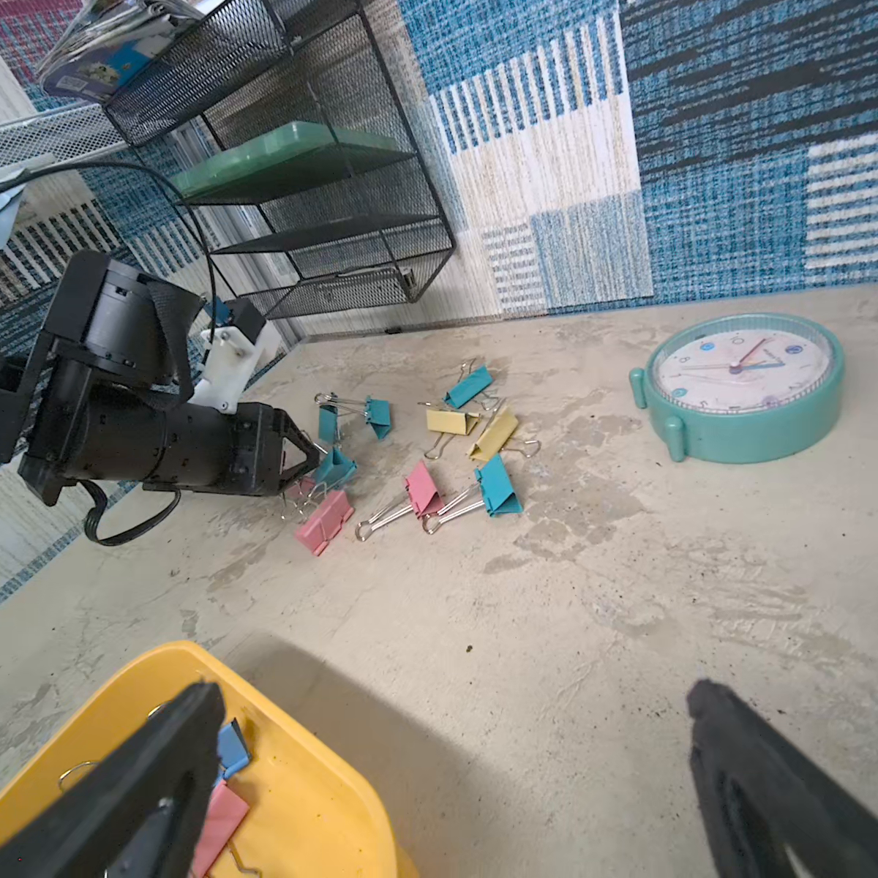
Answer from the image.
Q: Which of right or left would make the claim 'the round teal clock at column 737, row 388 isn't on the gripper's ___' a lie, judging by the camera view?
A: right
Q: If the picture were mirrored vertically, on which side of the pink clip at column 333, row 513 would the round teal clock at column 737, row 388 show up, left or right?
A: right
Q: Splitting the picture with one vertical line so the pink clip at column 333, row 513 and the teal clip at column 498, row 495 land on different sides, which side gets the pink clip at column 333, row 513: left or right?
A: left
